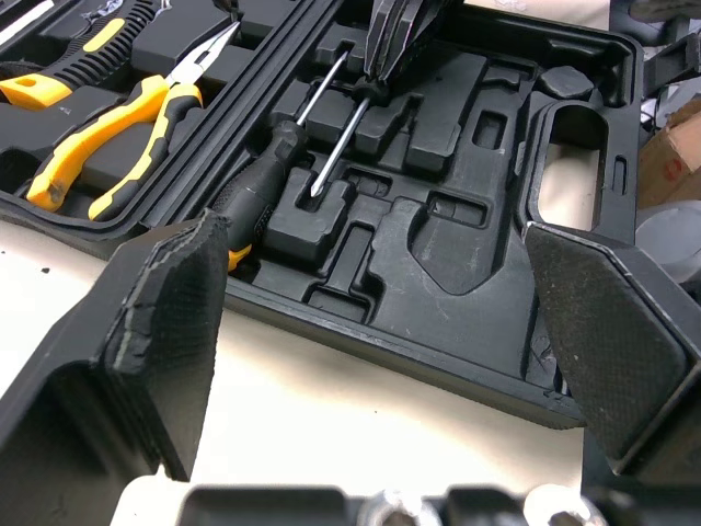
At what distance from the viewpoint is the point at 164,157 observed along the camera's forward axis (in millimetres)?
204

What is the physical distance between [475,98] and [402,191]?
0.083m

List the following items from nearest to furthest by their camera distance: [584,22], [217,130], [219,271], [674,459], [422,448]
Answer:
[674,459], [219,271], [422,448], [217,130], [584,22]

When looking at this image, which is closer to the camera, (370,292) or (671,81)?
(370,292)

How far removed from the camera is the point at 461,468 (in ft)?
0.517

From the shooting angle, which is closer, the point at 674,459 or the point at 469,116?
the point at 674,459

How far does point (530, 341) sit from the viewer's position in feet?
0.533

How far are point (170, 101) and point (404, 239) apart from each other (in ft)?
0.455

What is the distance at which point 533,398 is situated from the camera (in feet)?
0.483

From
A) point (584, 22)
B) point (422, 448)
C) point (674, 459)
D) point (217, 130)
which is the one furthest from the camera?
point (584, 22)

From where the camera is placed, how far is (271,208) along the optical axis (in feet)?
0.641

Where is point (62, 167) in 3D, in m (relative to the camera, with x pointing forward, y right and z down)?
(0.194, -0.130, -0.043)

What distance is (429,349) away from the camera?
15.6 cm

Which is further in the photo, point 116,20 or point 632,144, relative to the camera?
point 116,20

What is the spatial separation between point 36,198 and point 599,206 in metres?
0.246

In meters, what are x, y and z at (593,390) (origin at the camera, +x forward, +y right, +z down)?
(0.076, 0.044, 0.023)

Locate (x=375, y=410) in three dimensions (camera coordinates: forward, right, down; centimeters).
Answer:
(17.1, 1.0, 5.9)

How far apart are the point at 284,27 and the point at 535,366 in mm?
225

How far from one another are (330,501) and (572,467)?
145 millimetres

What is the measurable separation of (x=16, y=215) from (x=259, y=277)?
114 mm

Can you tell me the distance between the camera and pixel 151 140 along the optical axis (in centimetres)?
20.4

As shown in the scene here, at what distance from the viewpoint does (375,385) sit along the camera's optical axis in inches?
6.96

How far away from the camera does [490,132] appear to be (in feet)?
0.784
